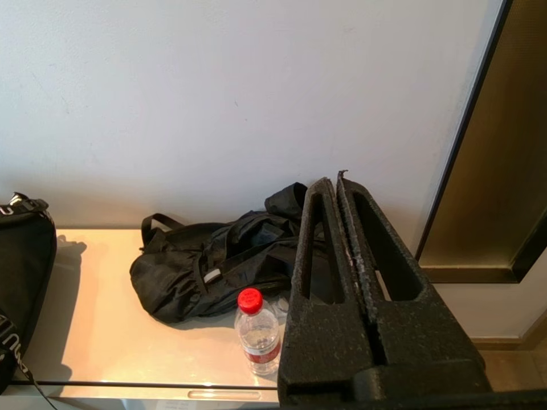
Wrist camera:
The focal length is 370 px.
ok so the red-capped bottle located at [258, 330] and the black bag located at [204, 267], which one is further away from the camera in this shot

black bag

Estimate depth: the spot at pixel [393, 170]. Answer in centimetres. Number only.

70.1

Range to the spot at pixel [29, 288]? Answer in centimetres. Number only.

63.0

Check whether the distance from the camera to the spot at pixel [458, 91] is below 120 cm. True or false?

True

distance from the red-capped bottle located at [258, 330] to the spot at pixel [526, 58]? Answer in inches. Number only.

22.0

